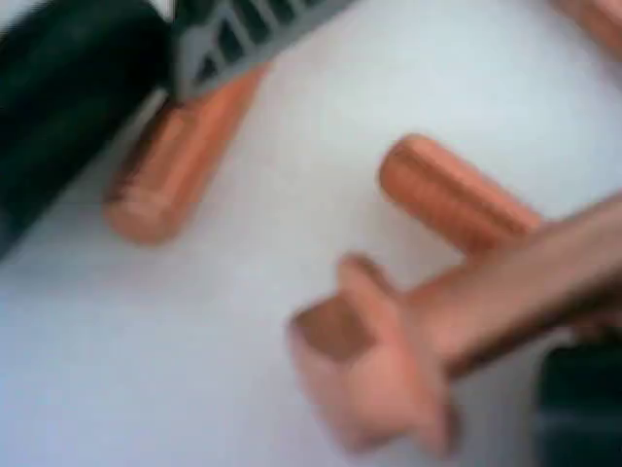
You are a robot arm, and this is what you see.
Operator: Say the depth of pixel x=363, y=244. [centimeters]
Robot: approximately 14.4cm
